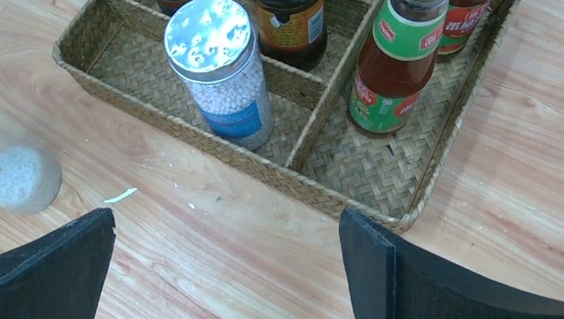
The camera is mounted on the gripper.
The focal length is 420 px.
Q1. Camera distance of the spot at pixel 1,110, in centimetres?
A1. About 42.9 centimetres.

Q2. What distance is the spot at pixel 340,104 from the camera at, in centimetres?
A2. About 40.2 centimetres.

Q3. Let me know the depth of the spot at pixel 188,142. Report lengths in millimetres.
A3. About 394 millimetres.

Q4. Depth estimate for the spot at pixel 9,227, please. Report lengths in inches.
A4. About 15.2 inches.

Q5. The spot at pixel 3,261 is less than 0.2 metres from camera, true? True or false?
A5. True.

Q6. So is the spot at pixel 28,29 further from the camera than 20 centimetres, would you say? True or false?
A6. True.

